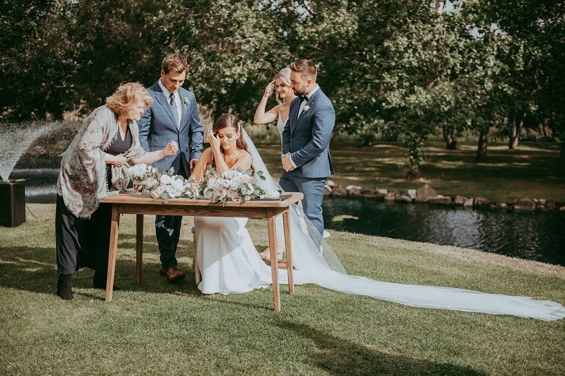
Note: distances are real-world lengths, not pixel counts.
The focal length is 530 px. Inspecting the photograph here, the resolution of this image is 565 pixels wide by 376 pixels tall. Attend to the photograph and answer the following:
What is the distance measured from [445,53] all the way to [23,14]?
1818 cm

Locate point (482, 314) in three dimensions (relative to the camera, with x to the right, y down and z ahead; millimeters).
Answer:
(1759, 1108, 4668)

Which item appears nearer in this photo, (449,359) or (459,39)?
(449,359)

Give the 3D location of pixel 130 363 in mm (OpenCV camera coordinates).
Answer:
(-997, 1156, 3498)

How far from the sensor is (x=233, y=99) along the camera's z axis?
764 inches

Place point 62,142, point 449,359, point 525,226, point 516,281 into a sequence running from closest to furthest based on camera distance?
point 449,359 < point 516,281 < point 525,226 < point 62,142

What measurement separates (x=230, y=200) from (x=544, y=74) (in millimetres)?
17893

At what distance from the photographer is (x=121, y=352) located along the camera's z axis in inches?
144

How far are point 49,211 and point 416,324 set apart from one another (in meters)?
7.69

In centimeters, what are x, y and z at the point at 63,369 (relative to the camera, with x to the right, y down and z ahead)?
(-140, 116, 341)

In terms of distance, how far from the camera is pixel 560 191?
1738cm

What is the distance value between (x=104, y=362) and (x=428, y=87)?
52.6 feet

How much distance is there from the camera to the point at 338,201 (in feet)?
53.9

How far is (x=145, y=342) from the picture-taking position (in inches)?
151

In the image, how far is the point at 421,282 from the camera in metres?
5.83

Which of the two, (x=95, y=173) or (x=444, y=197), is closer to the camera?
(x=95, y=173)

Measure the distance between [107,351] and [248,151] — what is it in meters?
2.53

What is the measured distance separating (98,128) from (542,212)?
13.5 m

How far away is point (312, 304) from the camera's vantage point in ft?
15.7

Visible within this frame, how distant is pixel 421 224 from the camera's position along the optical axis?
1284 cm

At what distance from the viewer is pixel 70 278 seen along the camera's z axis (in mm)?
4762

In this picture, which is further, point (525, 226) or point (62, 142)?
point (62, 142)

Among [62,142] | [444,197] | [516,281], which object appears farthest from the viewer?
[62,142]
